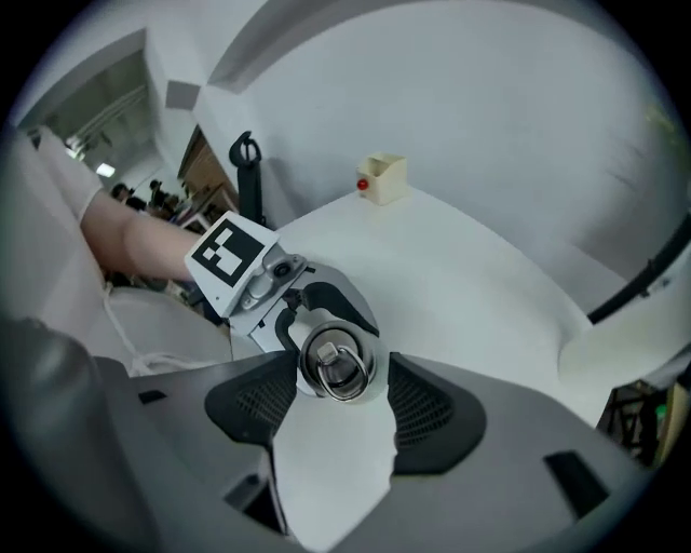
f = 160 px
What is the distance between the camera and the seated lid @ (336, 359)? Answer in inches. A rough figure will do.
Answer:
4 inches
please estimate depth for point (477, 401)
Answer in inches. A rough figure will do.
Answer:
1 inch
Estimate the camera's range to point (305, 366). Answer in inches. A rough figure will do.
Answer:
4 inches
